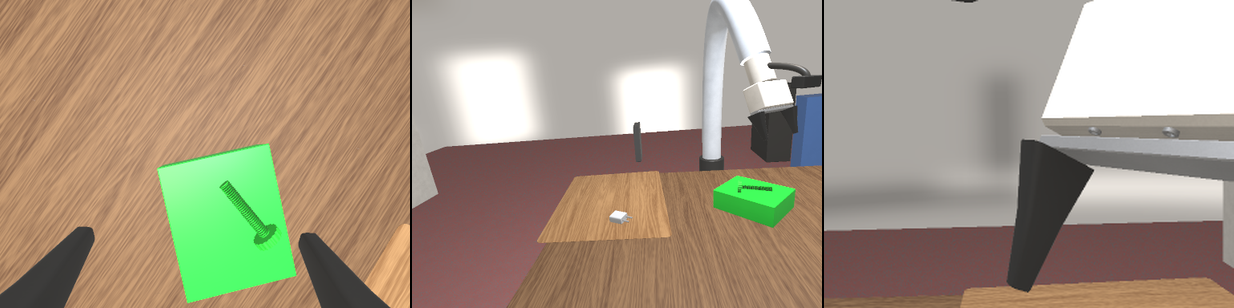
Measured in 3D, the distance from the box at (219, 226) to the bolt at (264, 232) is 46 millimetres.
Out of the bolt at (264, 232) and the spot at pixel (83, 186), closest to the camera is the bolt at (264, 232).
The z-distance from the camera to the box at (219, 226) is 244 millimetres.
The range from the camera to the spot at pixel (330, 12) is 297 millimetres.
The spot at pixel (242, 33) is more remote from the camera than the spot at pixel (190, 277) by 48 millimetres.
The spot at pixel (109, 117) appears at a camera distance of 285 millimetres.
The distance from the spot at pixel (139, 248) to the spot at pixel (242, 33) is 301 millimetres.
